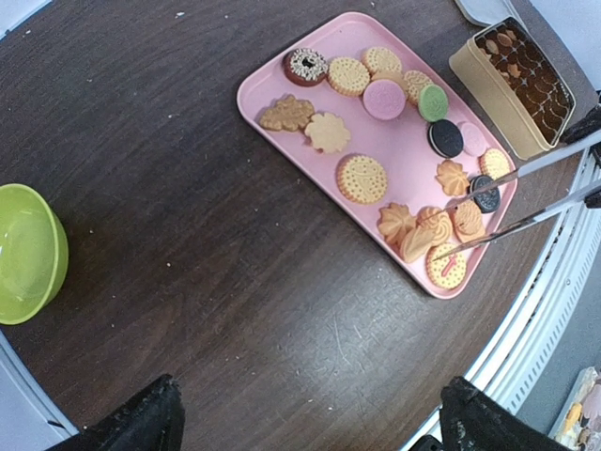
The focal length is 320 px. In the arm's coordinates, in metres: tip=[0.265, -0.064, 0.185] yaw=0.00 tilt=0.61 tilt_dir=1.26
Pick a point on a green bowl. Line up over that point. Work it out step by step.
Green bowl: pixel (34, 249)
Going straight down, the gripper lands at: (268, 326)
Error right in the picture ≈ -0.224 m
Error up in the picture ≈ 0.057 m
Picture right, in the arm's axes = (cos(yaw), sin(yaw)) = (cos(0.00), sin(0.00)) = (1.000, 0.000)
Picture up, in the arm's axes = (-sin(yaw), cos(yaw)) = (0.000, 1.000)
Move = error right · picture right + error up · picture up = -0.224 · (1.000, 0.000) + 0.057 · (0.000, 1.000) = (-0.224, 0.057) m
New position = tip + move = (0.265, -0.064) + (-0.224, 0.057) = (0.041, -0.007) m
Distance to move = √((-0.224)² + 0.057²) = 0.231 m
Lined up before moving (within 0.02 m)? 0.231 ≥ 0.02, so no
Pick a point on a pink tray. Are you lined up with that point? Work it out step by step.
Pink tray: pixel (397, 143)
Going straight down, the gripper lands at: (268, 326)
Error right in the picture ≈ 0.131 m
Error up in the picture ≈ 0.183 m
Picture right, in the arm's axes = (cos(yaw), sin(yaw)) = (cos(0.00), sin(0.00)) = (1.000, 0.000)
Picture up, in the arm's axes = (-sin(yaw), cos(yaw)) = (0.000, 1.000)
Move = error right · picture right + error up · picture up = 0.131 · (1.000, 0.000) + 0.183 · (0.000, 1.000) = (0.131, 0.183) m
New position = tip + move = (0.265, -0.064) + (0.131, 0.183) = (0.396, 0.119) m
Distance to move = √(0.131² + 0.183²) = 0.225 m
Lined up (within 0.02 m)? 0.225 ≥ 0.02, so no
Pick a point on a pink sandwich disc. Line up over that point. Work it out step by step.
Pink sandwich disc: pixel (385, 99)
Going straight down, the gripper lands at: (268, 326)
Error right in the picture ≈ 0.113 m
Error up in the picture ≈ 0.226 m
Picture right, in the arm's axes = (cos(yaw), sin(yaw)) = (cos(0.00), sin(0.00)) = (1.000, 0.000)
Picture up, in the arm's axes = (-sin(yaw), cos(yaw)) = (0.000, 1.000)
Move = error right · picture right + error up · picture up = 0.113 · (1.000, 0.000) + 0.226 · (0.000, 1.000) = (0.113, 0.226) m
New position = tip + move = (0.265, -0.064) + (0.113, 0.226) = (0.378, 0.162) m
Distance to move = √(0.113² + 0.226²) = 0.253 m
Lined up before moving (within 0.02 m)? 0.253 ≥ 0.02, so no
